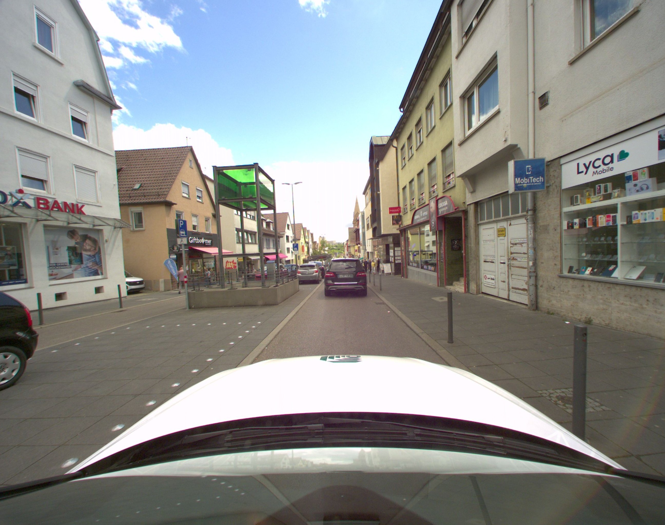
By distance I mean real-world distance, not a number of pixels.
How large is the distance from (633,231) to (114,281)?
64.1 feet

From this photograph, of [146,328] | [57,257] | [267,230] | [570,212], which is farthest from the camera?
[267,230]

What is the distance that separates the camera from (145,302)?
12365 millimetres

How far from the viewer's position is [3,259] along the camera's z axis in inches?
367

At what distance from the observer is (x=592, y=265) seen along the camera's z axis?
228 inches

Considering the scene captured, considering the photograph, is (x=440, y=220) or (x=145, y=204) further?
(x=145, y=204)

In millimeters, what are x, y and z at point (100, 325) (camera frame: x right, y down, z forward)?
(-6982, 1888, 7339)

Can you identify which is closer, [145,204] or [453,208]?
[453,208]

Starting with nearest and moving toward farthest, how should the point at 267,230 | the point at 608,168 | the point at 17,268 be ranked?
the point at 608,168 < the point at 17,268 < the point at 267,230

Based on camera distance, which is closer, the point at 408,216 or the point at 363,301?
the point at 363,301

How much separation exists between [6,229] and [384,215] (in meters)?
21.6

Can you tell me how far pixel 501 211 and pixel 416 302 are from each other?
3.68 metres

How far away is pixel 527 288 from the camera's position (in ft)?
20.6

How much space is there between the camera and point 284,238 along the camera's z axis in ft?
175

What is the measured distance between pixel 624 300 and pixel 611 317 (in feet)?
1.27

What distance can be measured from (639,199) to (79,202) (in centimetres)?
1893

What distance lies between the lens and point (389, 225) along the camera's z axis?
21845 mm

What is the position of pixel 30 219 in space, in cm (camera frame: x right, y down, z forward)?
(-1229, -165, 996)

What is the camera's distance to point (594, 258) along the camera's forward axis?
5821mm

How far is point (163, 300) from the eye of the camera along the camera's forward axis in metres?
12.8

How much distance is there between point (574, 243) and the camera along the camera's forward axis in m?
5.22

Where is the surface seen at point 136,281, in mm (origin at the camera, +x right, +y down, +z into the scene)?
(-13114, 1327, 16270)

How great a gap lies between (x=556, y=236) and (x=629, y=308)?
1.81m
